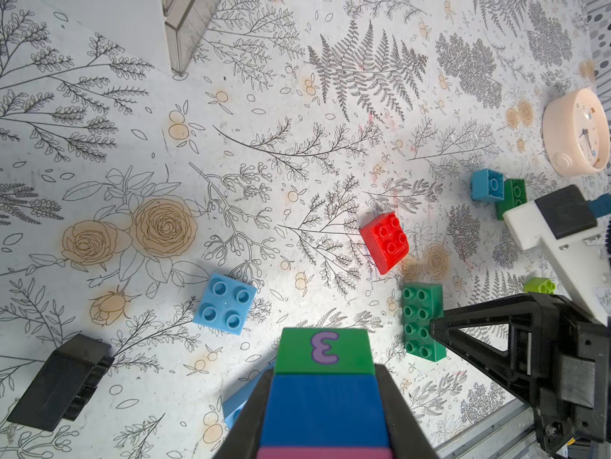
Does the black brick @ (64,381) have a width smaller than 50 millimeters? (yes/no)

Yes.

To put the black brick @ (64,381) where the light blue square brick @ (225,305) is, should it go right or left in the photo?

right

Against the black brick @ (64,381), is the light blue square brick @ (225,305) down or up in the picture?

up

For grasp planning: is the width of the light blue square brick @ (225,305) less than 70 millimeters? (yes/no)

Yes.

